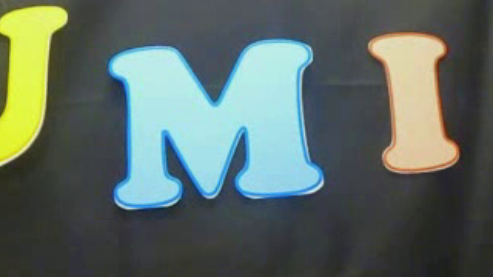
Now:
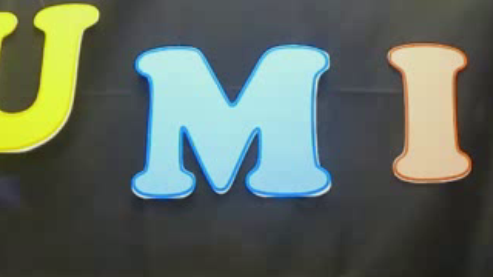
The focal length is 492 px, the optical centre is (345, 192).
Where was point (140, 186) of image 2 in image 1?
[124, 197]
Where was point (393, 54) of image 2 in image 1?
[374, 45]
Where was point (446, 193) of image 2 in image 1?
[436, 182]
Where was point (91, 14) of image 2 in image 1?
[59, 17]
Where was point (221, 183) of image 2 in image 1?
[209, 188]
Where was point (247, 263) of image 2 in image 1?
[242, 269]
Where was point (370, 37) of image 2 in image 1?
[350, 29]
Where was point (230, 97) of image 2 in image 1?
[212, 97]
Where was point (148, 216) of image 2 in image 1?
[134, 227]
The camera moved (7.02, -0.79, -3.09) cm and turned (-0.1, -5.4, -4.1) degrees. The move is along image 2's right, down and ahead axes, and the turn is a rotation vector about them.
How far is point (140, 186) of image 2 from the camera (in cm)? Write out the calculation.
In image 1: (124, 197)
Lens distortion: too large to triangulate
Estimated depth ≈ 83.3 cm
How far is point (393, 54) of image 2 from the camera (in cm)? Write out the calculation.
In image 1: (374, 45)
Lens distortion: too large to triangulate
Estimated depth ≈ 94.0 cm
